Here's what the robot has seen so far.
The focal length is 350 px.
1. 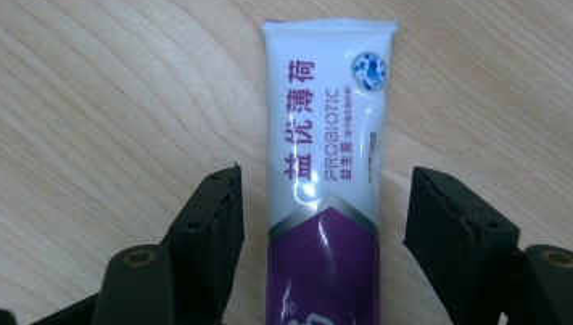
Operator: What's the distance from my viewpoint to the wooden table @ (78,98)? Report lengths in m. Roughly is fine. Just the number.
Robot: 0.13
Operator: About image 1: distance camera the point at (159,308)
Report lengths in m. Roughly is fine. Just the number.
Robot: 0.05
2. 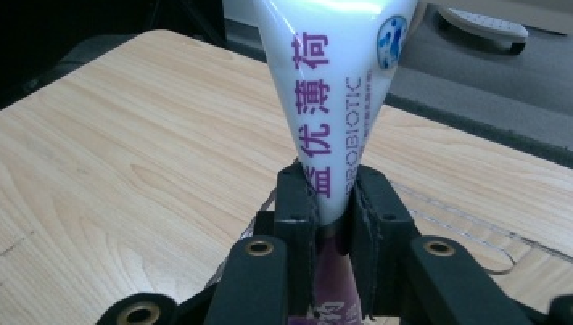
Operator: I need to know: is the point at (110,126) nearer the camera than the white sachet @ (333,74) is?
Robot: no
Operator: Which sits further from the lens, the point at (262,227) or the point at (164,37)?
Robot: point at (164,37)
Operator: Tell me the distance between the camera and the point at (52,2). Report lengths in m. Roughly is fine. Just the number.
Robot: 1.25
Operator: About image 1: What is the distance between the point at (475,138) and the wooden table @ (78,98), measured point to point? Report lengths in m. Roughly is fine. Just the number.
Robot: 0.14
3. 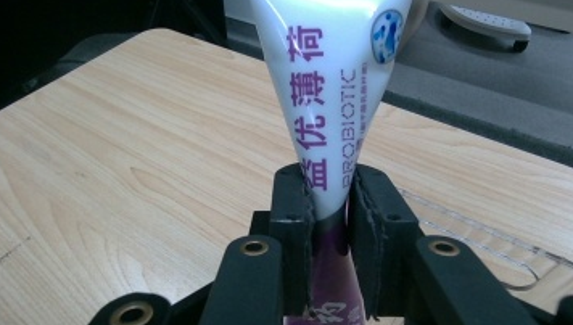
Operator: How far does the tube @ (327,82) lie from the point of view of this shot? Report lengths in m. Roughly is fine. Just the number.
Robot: 0.07
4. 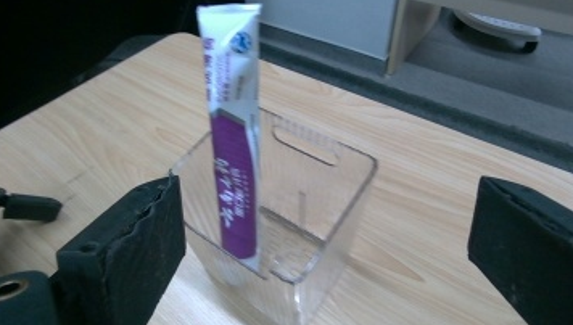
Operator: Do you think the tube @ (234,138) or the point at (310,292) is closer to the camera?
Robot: point at (310,292)
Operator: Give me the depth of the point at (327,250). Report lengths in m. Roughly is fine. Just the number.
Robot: 0.19
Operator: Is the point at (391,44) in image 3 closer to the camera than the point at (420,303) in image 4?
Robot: yes
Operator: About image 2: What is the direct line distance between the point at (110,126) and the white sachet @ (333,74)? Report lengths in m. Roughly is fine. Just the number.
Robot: 0.30
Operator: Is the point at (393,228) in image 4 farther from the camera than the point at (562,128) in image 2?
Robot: no
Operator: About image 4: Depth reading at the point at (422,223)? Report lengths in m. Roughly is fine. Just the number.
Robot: 0.31
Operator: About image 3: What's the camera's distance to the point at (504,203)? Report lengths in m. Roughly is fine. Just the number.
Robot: 0.25
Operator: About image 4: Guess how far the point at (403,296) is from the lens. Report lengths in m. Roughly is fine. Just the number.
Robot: 0.27
